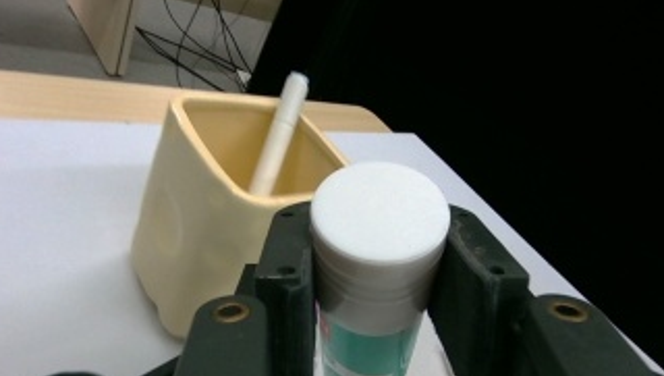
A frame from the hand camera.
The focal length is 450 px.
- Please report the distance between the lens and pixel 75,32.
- About 181.5 cm.
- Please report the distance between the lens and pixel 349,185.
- About 9.5 cm.
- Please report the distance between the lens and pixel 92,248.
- About 26.6 cm.
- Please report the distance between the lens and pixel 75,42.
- About 175.1 cm.
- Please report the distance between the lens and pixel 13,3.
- About 177.1 cm.
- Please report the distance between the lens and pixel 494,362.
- About 7.5 cm.
